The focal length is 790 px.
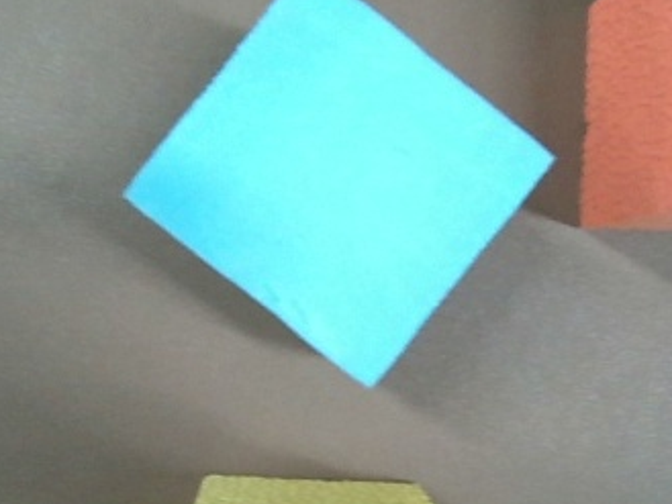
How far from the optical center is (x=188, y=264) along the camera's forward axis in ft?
0.691

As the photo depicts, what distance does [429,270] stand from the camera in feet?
0.509

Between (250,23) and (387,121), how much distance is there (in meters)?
0.076

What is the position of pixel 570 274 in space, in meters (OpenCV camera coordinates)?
(0.064, 0.006, 0.216)

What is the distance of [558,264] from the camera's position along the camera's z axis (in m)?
0.216

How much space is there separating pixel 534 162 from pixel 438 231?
0.023 meters

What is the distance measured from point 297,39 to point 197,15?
0.226ft

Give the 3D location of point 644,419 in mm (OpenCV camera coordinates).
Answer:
(85, 46, 215)

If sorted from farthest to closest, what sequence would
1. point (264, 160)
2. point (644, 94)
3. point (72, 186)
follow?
point (72, 186) → point (644, 94) → point (264, 160)

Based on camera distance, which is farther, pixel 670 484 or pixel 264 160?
pixel 670 484

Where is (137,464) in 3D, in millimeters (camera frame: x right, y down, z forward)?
(-53, 57, 207)

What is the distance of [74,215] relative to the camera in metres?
0.210

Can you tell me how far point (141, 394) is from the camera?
0.208 metres

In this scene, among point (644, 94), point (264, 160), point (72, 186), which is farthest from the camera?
point (72, 186)

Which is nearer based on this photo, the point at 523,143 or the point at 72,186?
the point at 523,143

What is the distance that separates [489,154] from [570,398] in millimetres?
89

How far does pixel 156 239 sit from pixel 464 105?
0.093 meters

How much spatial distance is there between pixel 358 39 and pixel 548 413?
0.378ft

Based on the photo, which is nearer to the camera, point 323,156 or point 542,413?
point 323,156

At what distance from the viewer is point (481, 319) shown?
0.703 feet

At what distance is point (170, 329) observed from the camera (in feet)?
0.687

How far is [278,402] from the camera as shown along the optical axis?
0.688 ft

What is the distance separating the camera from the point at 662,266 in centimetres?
21.8
